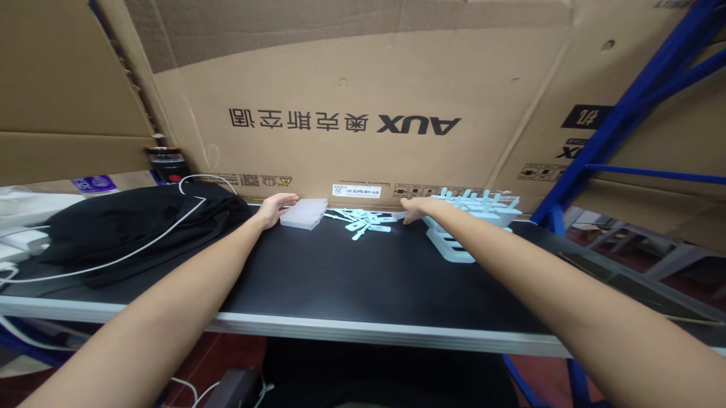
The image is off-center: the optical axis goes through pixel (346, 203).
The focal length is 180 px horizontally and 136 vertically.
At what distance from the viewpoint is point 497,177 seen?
19.82 inches

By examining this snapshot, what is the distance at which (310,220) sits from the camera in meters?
0.43

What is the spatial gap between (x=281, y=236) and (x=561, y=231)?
0.78 metres

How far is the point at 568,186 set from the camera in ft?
1.63

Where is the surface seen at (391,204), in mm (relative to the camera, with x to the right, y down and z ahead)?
(139, 6, 559)

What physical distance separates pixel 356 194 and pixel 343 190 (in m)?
0.04

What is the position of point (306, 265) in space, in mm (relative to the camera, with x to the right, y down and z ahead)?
(-71, 146, 322)

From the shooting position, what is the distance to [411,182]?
525 millimetres

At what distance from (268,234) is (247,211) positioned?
14.5 centimetres

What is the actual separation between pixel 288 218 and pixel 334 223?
11.7cm

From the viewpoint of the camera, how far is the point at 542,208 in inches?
21.37

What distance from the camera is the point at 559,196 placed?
51.4 centimetres

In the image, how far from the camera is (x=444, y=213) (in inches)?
12.32

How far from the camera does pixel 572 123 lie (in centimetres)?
42.3

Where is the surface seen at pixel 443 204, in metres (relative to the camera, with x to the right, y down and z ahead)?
(0.181, 0.003, 0.337)

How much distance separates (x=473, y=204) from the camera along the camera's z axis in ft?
1.50

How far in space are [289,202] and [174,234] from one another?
254 mm
